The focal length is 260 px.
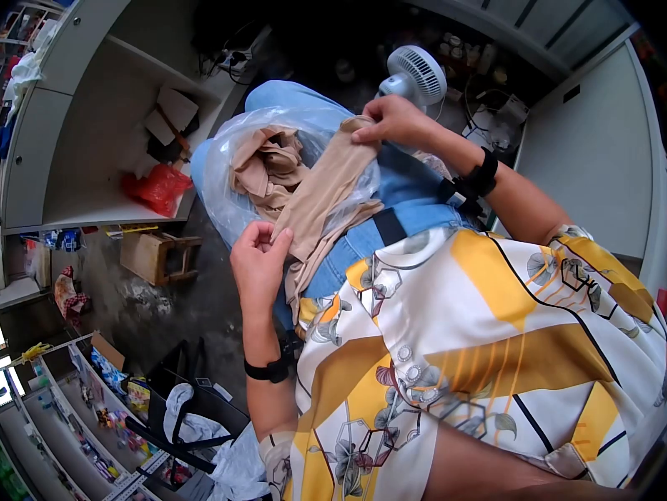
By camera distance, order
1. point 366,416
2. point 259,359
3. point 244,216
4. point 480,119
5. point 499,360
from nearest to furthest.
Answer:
point 499,360, point 366,416, point 259,359, point 244,216, point 480,119

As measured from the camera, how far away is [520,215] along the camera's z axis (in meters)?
0.269

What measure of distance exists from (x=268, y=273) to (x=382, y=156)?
244mm

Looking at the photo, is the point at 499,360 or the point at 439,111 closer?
the point at 499,360

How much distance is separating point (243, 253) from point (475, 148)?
32.6 centimetres

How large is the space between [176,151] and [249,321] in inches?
43.55

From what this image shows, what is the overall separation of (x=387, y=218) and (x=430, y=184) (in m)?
0.097

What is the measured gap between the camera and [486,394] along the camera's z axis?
0.131 m

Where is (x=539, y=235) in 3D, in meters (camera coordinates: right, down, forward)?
(0.271, -0.022, 0.257)

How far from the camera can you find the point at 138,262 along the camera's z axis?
3.019ft

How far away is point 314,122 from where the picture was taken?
1.158ft

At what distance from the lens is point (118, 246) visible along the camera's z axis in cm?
134.9

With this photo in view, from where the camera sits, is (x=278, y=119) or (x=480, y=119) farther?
(x=480, y=119)

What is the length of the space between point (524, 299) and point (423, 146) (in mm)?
213

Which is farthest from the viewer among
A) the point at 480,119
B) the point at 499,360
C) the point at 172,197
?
the point at 172,197

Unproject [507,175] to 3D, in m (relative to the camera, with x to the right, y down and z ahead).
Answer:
(0.220, -0.095, 0.261)

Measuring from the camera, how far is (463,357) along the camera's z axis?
17.5 cm

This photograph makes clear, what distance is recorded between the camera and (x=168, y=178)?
0.992m

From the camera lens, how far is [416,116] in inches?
11.21

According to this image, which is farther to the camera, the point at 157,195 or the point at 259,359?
the point at 157,195

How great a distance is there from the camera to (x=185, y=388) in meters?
0.840

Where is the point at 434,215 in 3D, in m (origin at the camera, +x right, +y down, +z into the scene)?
(0.133, -0.046, 0.320)

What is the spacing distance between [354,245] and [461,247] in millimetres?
141
